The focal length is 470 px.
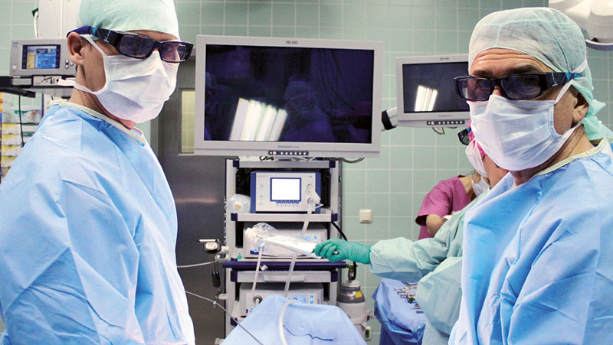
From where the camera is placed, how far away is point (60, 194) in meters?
0.80

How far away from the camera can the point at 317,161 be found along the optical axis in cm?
222

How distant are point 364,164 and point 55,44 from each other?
2263mm

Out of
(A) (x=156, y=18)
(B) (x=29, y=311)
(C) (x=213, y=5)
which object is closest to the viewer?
(B) (x=29, y=311)

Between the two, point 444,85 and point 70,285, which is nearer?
point 70,285

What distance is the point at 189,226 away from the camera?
12.0ft

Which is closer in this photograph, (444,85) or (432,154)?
(444,85)

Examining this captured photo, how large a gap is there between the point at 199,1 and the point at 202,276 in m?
2.07

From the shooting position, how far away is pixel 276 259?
2.11 metres

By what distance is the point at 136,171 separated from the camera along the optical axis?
1.05 m

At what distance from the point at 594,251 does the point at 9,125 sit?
329cm

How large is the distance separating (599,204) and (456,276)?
73 centimetres

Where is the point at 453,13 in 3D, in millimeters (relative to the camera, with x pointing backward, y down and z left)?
(-3631, -1218, -1122)

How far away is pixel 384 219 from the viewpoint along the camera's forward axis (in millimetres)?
3566

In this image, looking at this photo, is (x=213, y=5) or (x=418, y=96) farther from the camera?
(x=213, y=5)

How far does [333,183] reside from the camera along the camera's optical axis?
2260 millimetres

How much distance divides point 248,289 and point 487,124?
1.49m

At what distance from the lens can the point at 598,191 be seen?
855 millimetres

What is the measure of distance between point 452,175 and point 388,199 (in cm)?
52

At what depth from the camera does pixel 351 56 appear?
6.98ft

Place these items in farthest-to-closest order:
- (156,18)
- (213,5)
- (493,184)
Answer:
1. (213,5)
2. (493,184)
3. (156,18)

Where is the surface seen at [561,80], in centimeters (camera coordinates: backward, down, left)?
(-92, -18, -50)

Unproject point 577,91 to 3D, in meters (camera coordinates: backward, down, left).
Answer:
(-0.96, -0.16, -0.55)
